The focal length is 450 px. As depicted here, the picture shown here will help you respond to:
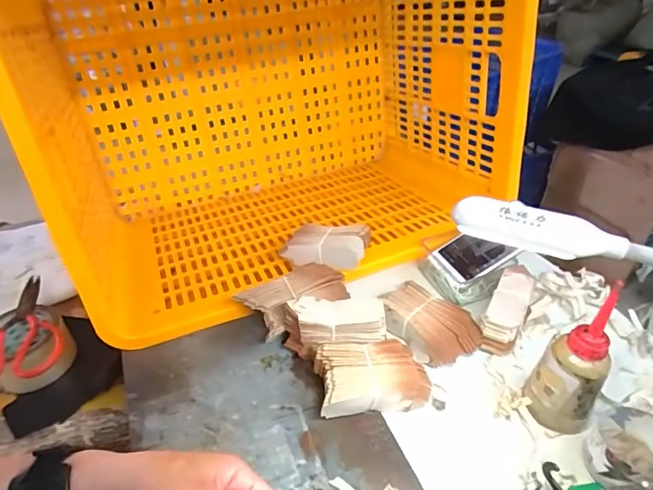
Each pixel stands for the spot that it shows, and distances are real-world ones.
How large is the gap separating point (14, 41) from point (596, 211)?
1.588 m

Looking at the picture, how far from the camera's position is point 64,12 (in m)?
0.695

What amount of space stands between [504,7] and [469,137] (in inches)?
7.76

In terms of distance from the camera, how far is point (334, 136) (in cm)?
92.8

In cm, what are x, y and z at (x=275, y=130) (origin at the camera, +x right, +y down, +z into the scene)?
(-9.8, -22.2, 88.0)

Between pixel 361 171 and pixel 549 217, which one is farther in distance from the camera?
pixel 361 171

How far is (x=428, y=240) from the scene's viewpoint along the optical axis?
2.189 ft

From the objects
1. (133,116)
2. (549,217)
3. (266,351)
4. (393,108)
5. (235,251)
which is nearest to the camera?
(549,217)

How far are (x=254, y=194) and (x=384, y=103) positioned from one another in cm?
32.5

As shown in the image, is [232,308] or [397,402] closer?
[397,402]

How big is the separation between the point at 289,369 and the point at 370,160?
56.0cm

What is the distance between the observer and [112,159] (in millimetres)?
795

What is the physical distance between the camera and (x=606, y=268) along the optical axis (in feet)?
4.971

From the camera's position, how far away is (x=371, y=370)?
0.489m

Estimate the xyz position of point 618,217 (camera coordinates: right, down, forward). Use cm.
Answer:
(92.8, -8.9, 144.4)

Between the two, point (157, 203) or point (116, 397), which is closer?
point (116, 397)

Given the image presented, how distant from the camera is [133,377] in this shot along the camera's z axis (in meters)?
0.538

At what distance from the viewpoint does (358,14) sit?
842 millimetres

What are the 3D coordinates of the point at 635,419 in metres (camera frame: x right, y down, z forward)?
(0.303, 0.171, 0.445)

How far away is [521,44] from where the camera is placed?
60.1cm

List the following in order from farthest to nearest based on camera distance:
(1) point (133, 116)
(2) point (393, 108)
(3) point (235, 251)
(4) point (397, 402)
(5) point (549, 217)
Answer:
(2) point (393, 108), (1) point (133, 116), (3) point (235, 251), (4) point (397, 402), (5) point (549, 217)

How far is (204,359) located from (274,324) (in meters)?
0.097

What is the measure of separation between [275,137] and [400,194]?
10.61 inches
